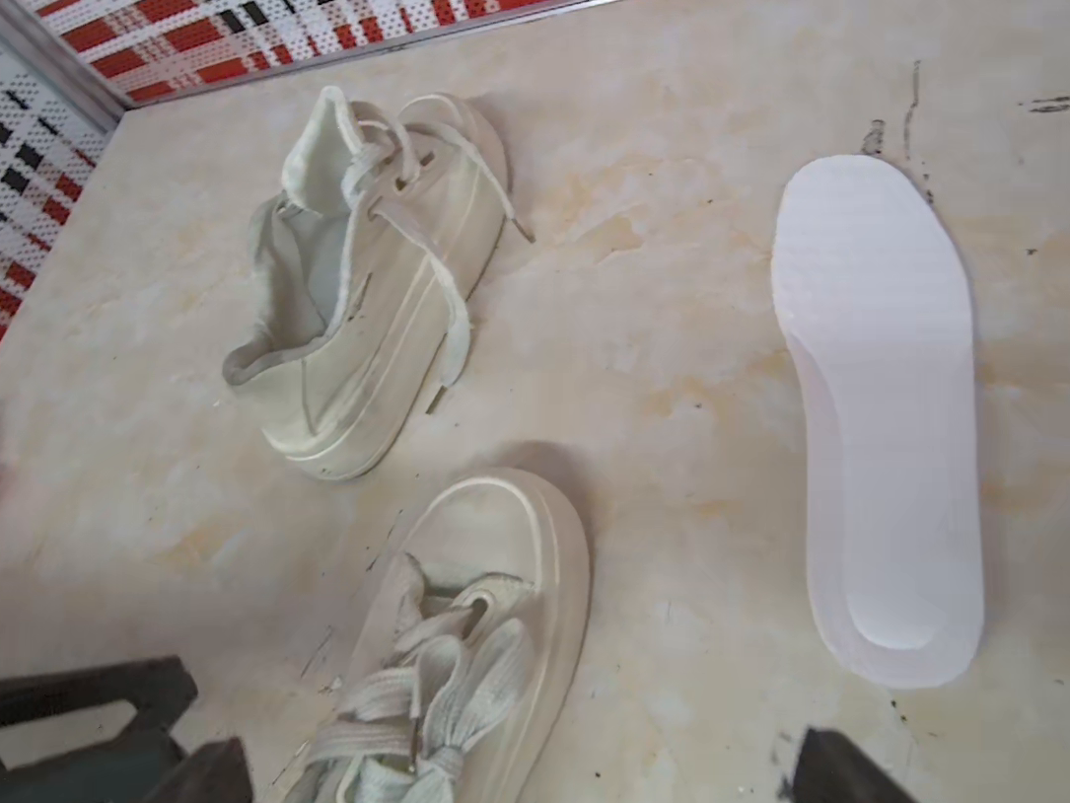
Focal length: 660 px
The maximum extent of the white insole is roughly 245 mm.
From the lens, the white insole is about 320 mm away.
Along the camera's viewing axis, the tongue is 348 mm out.
